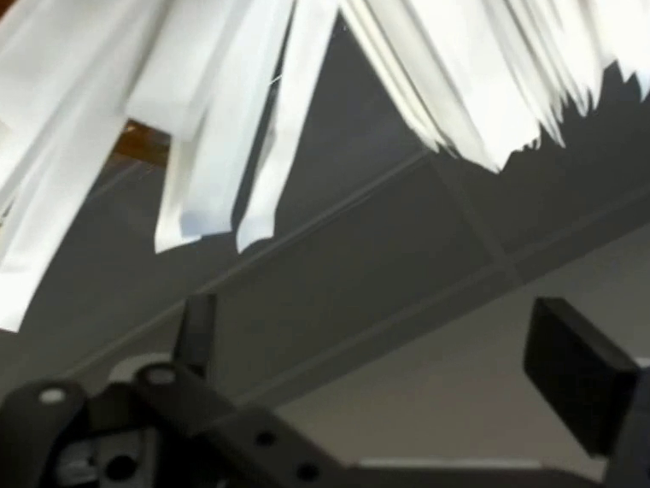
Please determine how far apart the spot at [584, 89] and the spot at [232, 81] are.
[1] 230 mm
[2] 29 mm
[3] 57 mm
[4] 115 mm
[4] 115 mm
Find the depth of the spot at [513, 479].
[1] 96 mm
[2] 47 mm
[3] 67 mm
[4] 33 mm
[1] 96 mm
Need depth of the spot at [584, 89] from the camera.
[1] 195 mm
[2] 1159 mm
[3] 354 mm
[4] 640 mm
[1] 195 mm
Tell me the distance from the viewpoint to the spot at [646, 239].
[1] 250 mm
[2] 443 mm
[2] 443 mm
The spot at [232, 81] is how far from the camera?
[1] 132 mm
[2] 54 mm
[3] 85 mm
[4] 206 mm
[1] 132 mm
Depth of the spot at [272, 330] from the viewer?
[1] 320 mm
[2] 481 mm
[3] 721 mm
[2] 481 mm
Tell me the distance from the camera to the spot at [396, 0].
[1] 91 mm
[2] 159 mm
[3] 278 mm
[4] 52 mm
[2] 159 mm
